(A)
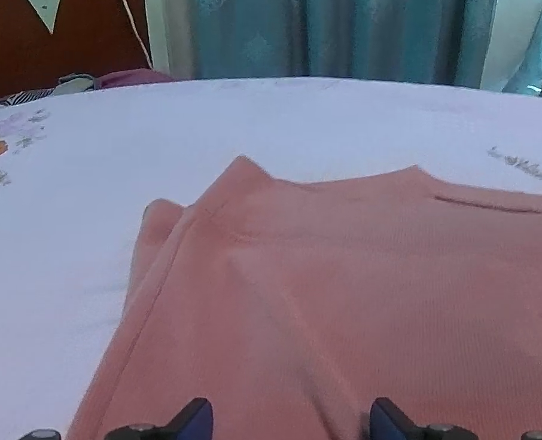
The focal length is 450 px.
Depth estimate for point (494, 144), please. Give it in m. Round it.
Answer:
0.36
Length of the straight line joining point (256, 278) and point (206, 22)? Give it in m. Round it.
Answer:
1.16
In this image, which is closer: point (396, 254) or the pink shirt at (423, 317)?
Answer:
pink shirt at (423, 317)
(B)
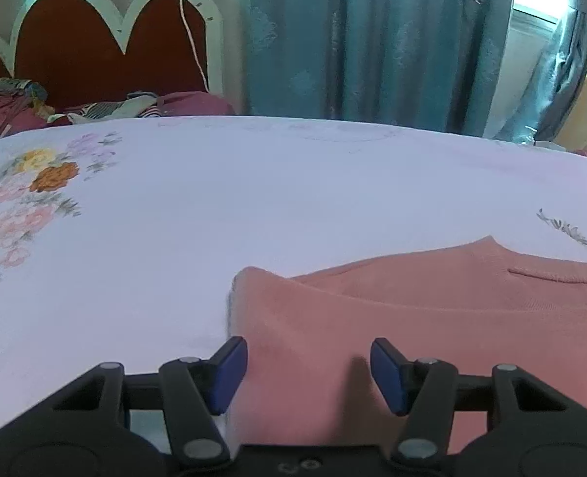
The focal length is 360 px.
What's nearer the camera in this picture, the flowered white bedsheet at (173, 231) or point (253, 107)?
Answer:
flowered white bedsheet at (173, 231)
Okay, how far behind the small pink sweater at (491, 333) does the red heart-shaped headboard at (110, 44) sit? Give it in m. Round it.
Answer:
0.93
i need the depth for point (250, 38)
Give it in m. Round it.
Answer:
1.06
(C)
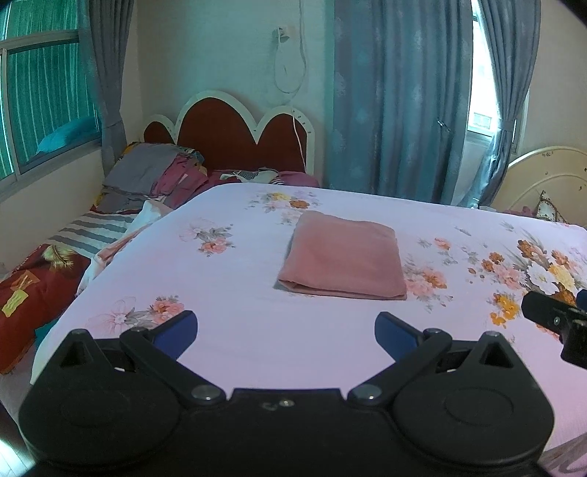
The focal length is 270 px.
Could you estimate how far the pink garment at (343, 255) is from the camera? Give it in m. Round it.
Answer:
0.57
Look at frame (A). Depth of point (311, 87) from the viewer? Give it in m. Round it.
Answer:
0.46
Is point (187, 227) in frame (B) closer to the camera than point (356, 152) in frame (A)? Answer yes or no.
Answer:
yes
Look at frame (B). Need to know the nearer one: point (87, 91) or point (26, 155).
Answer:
point (26, 155)
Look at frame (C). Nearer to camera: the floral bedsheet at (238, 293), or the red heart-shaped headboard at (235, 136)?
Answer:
floral bedsheet
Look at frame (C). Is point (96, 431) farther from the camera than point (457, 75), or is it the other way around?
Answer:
point (457, 75)
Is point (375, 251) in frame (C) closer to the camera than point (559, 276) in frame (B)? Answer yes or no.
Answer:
no
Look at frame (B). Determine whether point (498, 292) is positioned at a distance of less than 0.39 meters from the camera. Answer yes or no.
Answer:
yes
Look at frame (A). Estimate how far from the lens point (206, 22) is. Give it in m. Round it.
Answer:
1.19
